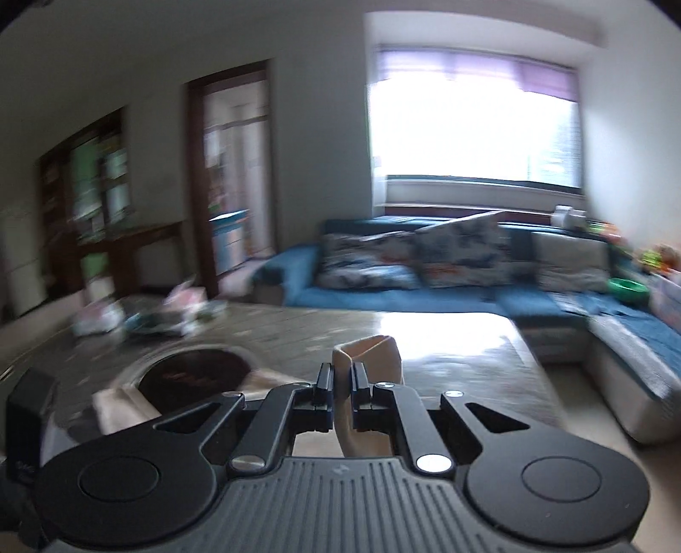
How much extra distance from the camera does the point at (237, 277) have compared with the blue sofa @ (454, 299)? Tell me briefly. Answer: Roughly 1.63 m farther from the camera.
